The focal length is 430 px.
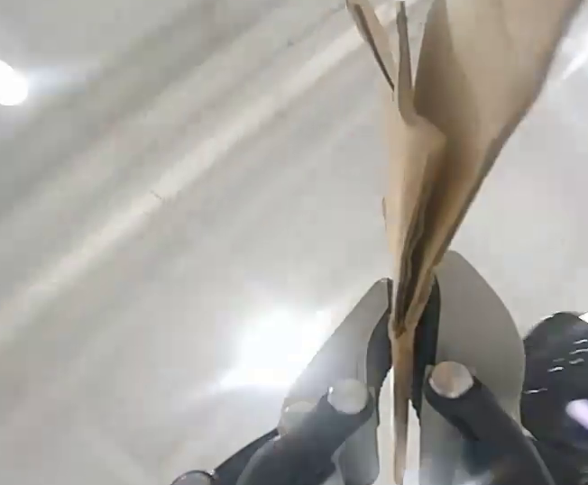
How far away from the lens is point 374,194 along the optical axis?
400.5 cm

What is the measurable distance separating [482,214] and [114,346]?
3577 mm

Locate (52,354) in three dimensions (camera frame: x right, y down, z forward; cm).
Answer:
(-218.1, 104.7, 432.4)

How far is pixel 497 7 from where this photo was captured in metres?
0.069

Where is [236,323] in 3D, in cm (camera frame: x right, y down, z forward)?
(-47.8, 75.2, 407.8)

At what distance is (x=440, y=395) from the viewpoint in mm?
81

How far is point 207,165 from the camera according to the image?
425.5 centimetres

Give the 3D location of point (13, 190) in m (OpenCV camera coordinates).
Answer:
(-2.358, -0.427, 4.185)

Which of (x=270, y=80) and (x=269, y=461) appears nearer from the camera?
(x=269, y=461)

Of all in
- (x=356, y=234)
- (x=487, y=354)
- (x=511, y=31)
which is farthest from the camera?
(x=356, y=234)

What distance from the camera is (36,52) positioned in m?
3.888

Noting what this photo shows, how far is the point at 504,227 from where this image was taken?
142.66 inches

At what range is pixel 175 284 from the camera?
4.285m

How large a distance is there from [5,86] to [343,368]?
180.34 inches

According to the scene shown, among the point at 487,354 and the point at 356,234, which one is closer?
the point at 487,354

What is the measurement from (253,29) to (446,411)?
478.4 cm

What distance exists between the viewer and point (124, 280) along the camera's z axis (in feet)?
14.452

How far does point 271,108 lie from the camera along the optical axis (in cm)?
420.5

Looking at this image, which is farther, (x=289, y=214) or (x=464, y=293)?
(x=289, y=214)

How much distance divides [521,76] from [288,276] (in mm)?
4007

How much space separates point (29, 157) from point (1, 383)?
204.5 centimetres

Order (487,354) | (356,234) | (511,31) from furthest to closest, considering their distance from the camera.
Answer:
1. (356,234)
2. (487,354)
3. (511,31)

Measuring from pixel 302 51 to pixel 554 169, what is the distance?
8.341 feet
